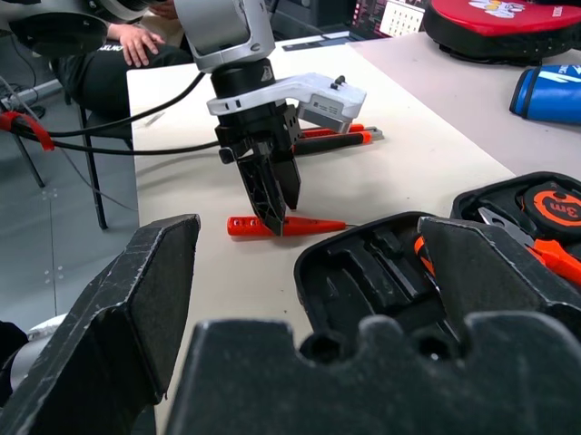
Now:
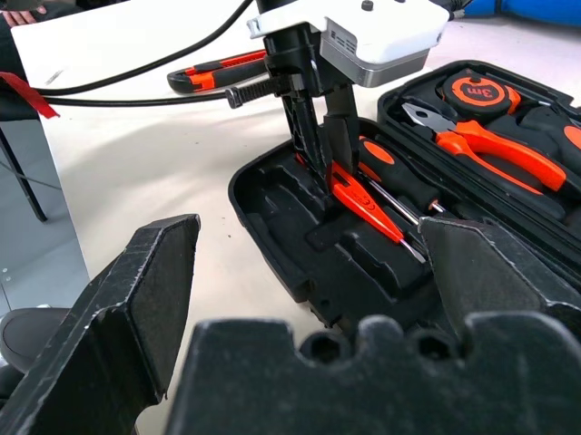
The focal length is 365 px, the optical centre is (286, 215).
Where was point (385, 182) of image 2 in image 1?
hidden
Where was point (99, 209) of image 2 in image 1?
hidden
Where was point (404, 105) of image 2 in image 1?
[480, 209]
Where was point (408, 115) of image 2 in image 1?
[483, 220]
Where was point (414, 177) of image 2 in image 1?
hidden
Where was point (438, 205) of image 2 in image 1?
hidden
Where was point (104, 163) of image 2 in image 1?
[182, 211]
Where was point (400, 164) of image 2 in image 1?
hidden
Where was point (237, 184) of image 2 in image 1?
[303, 262]
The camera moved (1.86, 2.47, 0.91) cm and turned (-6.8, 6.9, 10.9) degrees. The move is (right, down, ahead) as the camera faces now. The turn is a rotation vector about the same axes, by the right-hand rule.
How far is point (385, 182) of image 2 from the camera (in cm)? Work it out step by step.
In image 1: hidden, so can't triangulate
Depth by eye ≈ 25.9 cm
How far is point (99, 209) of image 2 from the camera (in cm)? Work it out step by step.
In image 1: hidden, so can't triangulate
Depth by eye ≈ 28.5 cm
